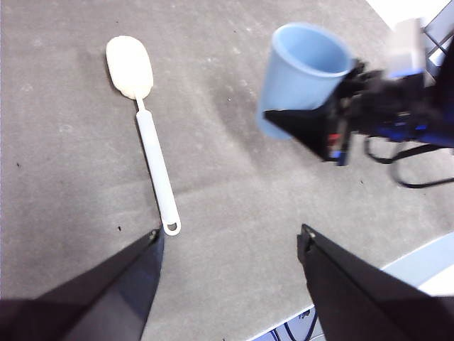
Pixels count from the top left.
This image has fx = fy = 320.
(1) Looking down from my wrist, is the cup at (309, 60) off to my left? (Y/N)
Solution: N
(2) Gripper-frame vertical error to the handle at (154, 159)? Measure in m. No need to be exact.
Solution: The gripper should go 0.05 m down.
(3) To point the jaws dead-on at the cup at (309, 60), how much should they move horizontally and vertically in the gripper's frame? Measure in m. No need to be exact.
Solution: You'd move 0.09 m right and 0.06 m up.
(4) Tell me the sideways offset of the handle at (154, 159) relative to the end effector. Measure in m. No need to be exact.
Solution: From here, 0.09 m left.
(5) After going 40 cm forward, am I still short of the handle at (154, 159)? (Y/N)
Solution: N
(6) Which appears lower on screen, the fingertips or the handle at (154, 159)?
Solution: The fingertips are lower in the picture.
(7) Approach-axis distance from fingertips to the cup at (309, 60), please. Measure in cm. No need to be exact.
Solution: Estimated 30 cm.
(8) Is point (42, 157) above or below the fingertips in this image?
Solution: In the image, point (42, 157) is above the fingertips.
